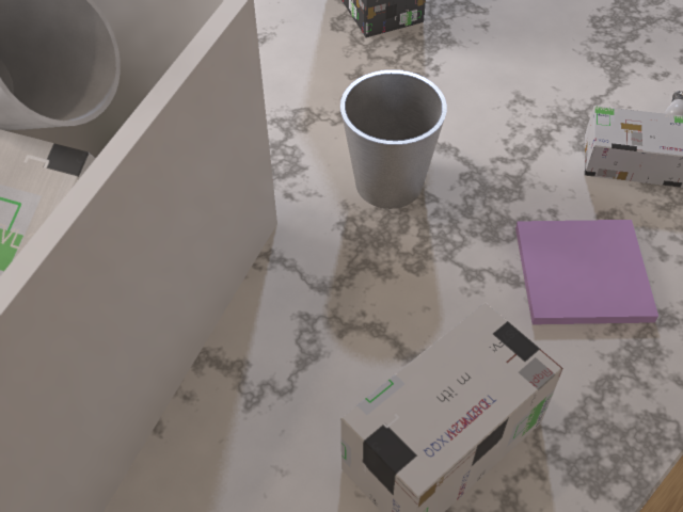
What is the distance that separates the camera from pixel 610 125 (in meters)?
0.706

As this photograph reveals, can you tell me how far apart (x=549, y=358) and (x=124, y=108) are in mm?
352

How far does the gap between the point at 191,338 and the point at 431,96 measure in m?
0.260

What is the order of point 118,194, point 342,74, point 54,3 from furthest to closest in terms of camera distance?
1. point 342,74
2. point 54,3
3. point 118,194

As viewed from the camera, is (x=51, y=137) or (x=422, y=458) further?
(x=51, y=137)

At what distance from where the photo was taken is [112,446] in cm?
53.3

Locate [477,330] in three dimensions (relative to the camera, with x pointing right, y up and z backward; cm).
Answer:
(8.6, -4.7, -54.2)

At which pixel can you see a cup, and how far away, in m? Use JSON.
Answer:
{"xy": [392, 118], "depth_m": 0.701}

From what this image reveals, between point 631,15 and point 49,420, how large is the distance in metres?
0.674

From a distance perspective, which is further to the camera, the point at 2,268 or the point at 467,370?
the point at 467,370

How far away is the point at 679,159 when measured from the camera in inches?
27.08

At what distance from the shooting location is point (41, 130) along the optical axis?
2.316ft

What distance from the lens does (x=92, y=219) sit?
0.427 meters

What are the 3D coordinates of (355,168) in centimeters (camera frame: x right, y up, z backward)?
(1.1, 6.9, -67.8)

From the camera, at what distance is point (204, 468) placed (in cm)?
56.9

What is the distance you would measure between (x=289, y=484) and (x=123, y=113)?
0.297 meters

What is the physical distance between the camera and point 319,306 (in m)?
0.645

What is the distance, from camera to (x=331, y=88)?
0.788 m

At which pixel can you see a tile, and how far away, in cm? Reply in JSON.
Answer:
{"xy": [584, 272], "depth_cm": 65.1}
